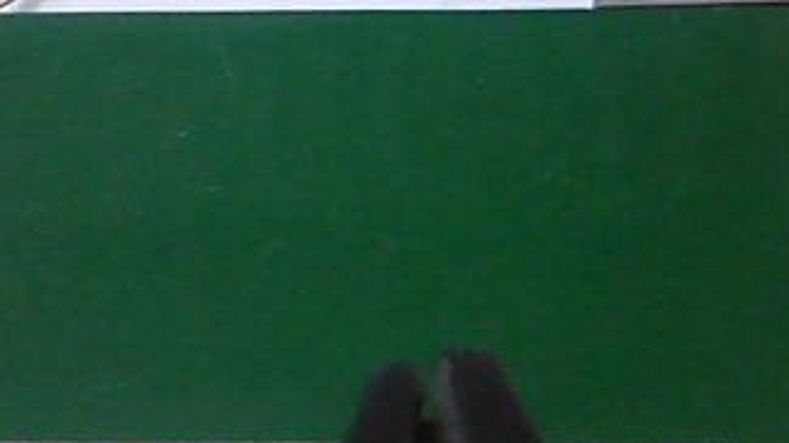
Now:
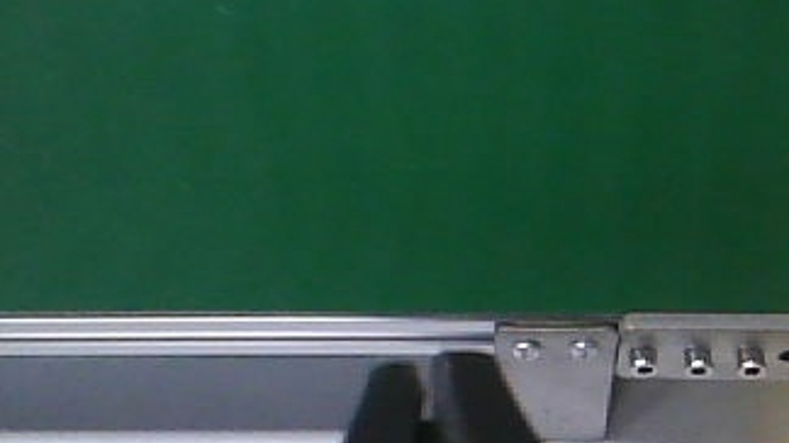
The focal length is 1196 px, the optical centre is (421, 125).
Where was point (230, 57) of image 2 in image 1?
[221, 146]
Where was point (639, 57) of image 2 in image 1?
[646, 148]
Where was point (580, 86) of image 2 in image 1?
[586, 181]
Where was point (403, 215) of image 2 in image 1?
[402, 330]
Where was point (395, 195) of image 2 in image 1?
[395, 308]
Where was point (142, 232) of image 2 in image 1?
[133, 350]
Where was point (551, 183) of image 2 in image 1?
[556, 295]
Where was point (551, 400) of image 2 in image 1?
out of view
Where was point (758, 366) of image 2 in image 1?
out of view
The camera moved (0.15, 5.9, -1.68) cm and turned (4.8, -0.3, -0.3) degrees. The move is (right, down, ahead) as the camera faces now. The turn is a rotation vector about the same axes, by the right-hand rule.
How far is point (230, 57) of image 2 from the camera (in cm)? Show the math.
Same point in image 1: (221, 146)
Lens distortion: small
With the camera's turn undone = (221, 146) rotated by (-4.8, 0.3, 0.3) degrees = (226, 246)
Shift in y = 246 - 57 = 189 px
Pixels from centre = 246 - 125 = 121 px
Depth = (focal length * move down - pixels from centre * move ahead) / shift = (1196 * 5.9 - 121 * (-1.68)) / 189 = (7056.4 - (-203.28)) / 189 = 7259.68 / 189 = 38.4 cm
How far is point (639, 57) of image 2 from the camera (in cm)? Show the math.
Same point in image 1: (646, 148)
Lens distortion: small
With the camera's turn undone = (646, 148) rotated by (-4.8, 0.3, 0.3) degrees = (653, 250)
Shift in y = 250 - 57 = 193 px
Pixels from centre = 250 - 125 = 125 px
Depth = (focal length * move down - pixels from centre * move ahead) / shift = (1196 * 5.9 - 125 * (-1.68)) / 193 = (7056.4 - (-210)) / 193 = 7266.4 / 193 = 37.6 cm
